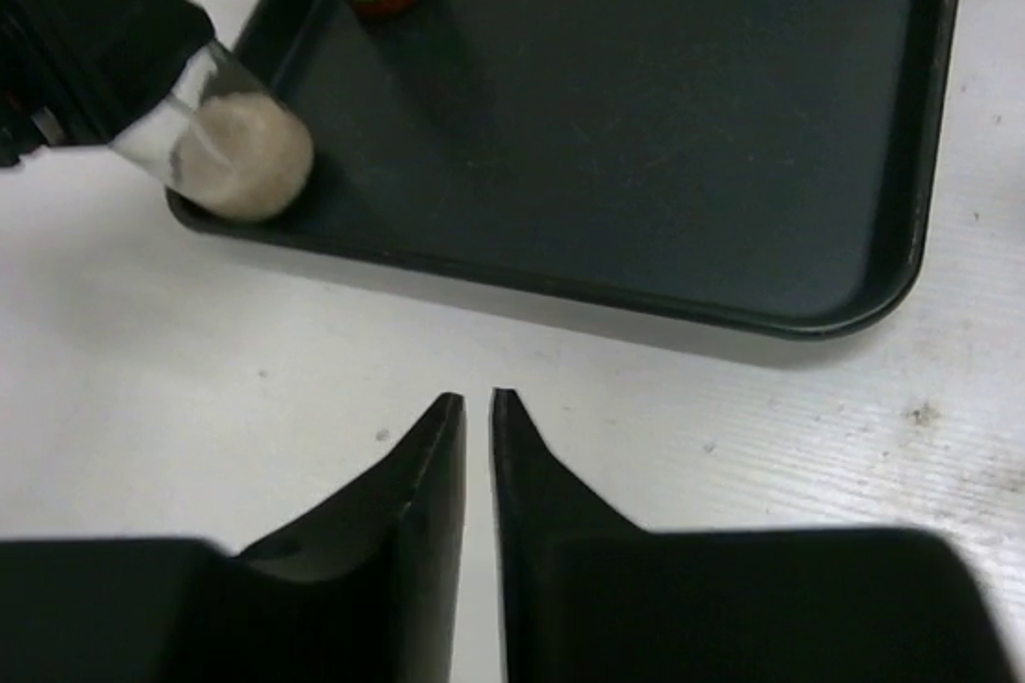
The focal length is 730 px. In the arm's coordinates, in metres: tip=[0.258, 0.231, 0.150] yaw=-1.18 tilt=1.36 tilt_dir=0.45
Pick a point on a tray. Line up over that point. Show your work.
Tray: at (657, 99)
Spot straight below the gripper: (602, 529)
Offset right in the picture ≈ 0.041 m
Offset up in the picture ≈ 0.184 m
Picture right, in the arm's axes = (cos(yaw), sin(yaw)) = (cos(-1.18), sin(-1.18)) = (0.381, -0.925)
Picture up, in the arm's axes = (-sin(yaw), cos(yaw)) = (0.925, 0.381)
Move = offset right * picture right + offset up * picture up = 0.041 * (0.381, -0.925) + 0.184 * (0.925, 0.381) = (0.186, 0.032) m
New position = tip + move = (0.258, 0.231) + (0.186, 0.032) = (0.444, 0.263) m
Length of the move = sqrt(0.186^2 + 0.032^2) = 0.189 m
Lined up before the move (within 0.02 m)? 0.189 >= 0.02, so no
